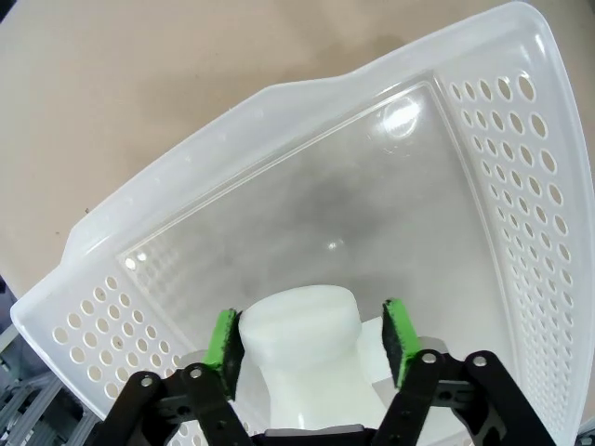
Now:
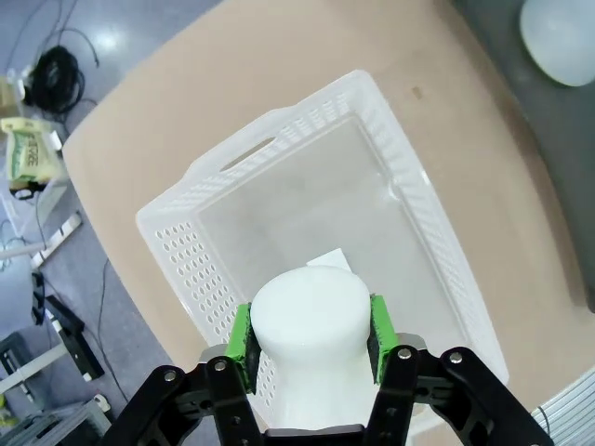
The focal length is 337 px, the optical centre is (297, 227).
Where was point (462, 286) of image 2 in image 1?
[556, 382]
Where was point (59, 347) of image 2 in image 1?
hidden
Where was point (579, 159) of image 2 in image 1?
out of view
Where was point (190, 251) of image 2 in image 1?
[122, 333]
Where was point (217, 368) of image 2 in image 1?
on the gripper
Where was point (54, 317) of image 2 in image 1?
hidden
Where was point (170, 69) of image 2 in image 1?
out of view
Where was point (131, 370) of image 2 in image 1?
hidden
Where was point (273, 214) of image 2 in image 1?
[263, 259]
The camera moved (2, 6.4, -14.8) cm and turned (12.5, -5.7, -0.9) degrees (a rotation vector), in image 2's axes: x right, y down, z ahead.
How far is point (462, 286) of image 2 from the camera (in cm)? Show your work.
Same point in image 1: (556, 382)
Lens distortion: too large to triangulate
Depth by eye ≈ 24.1 cm
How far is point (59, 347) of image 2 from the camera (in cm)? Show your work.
Same point in image 1: hidden, so can't triangulate
Depth by eye ≈ 144.7 cm
